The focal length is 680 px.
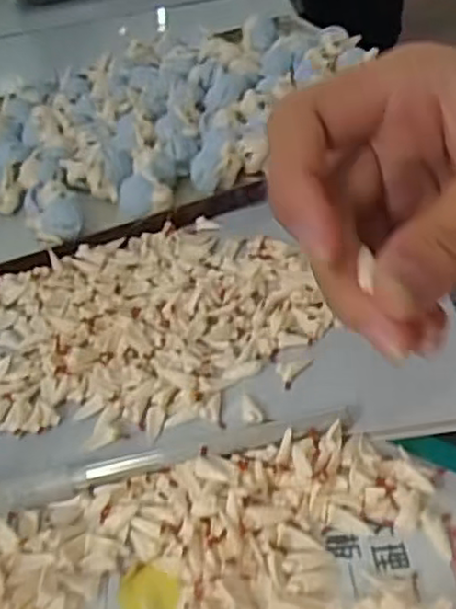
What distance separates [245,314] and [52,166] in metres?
0.17

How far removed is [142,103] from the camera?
453 mm

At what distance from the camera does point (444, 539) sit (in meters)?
0.21

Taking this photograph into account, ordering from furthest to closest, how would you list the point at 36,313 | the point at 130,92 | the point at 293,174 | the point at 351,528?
the point at 130,92 → the point at 36,313 → the point at 351,528 → the point at 293,174

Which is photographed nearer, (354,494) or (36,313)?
(354,494)

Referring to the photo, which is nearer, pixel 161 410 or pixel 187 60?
pixel 161 410

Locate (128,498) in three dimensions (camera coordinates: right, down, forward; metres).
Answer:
(-0.035, 0.067, 0.231)

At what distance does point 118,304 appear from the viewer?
1.022ft

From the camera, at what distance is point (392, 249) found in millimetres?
174

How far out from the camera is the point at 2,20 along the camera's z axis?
31.11 inches

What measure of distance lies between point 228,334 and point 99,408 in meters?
0.06

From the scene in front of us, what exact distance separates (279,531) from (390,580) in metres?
0.04

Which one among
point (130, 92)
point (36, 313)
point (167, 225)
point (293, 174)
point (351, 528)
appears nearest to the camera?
point (293, 174)

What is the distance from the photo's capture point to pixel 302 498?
0.722 feet

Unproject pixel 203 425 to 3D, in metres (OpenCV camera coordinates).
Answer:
(-0.009, 0.045, 0.253)

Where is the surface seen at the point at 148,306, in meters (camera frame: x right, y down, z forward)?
(-0.036, 0.001, 0.309)

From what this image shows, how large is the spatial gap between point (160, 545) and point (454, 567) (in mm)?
90

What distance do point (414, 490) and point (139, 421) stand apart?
104 millimetres

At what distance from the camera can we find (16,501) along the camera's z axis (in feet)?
0.76

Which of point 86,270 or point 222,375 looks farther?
point 86,270

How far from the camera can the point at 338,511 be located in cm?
21.6

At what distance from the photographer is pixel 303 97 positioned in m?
0.18
